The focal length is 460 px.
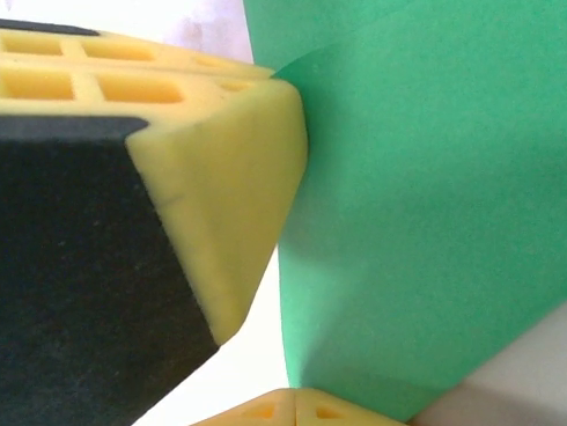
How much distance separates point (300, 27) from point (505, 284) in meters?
0.056

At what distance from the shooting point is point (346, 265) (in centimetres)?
8.4

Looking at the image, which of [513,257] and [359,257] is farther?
[359,257]

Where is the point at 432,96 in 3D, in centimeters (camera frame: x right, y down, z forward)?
(2.1, -1.7, 6.5)

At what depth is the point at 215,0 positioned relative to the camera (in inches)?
4.12

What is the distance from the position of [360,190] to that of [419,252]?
0.015m

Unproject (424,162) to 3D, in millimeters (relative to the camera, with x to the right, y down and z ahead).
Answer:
(21, -7, 67)

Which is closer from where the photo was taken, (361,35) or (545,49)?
(545,49)

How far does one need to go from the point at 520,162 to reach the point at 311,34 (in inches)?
1.70

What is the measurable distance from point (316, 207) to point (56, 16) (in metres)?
0.172

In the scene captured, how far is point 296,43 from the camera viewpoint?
0.085 metres

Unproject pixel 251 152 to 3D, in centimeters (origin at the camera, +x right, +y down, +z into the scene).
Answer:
(-0.4, -0.8, 6.2)

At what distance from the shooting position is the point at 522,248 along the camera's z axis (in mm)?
58

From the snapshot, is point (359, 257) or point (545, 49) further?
point (359, 257)

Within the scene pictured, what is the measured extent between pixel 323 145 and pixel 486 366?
0.149 ft

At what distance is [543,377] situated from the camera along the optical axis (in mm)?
58

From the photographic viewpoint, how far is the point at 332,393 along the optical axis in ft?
0.303

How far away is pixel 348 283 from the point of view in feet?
0.276

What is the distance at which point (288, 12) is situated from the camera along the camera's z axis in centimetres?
8.6

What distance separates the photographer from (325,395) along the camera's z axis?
83 mm

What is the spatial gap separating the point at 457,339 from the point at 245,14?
7.5 centimetres
